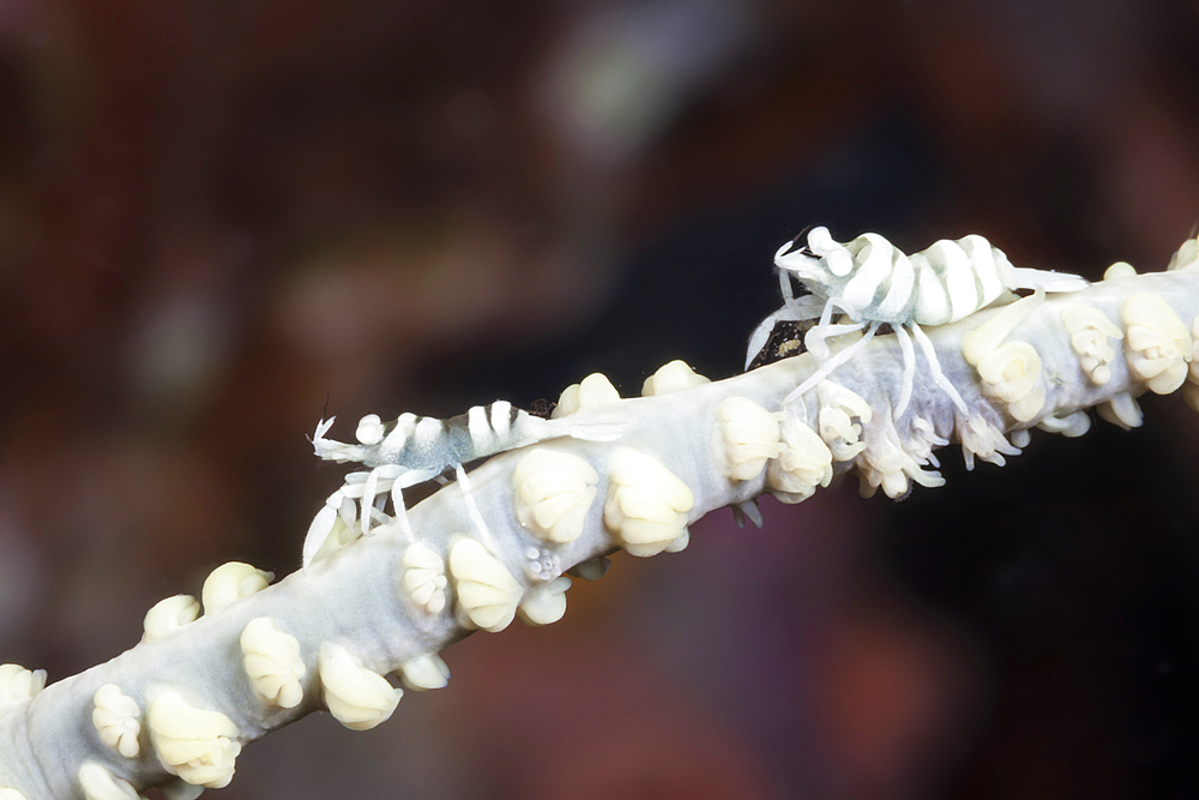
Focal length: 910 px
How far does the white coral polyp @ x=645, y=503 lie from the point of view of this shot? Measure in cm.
3.9 cm

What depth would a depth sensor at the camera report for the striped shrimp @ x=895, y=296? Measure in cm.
4.1 cm

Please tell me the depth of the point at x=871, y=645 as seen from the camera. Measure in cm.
5.5 cm

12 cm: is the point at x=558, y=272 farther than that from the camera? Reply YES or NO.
NO

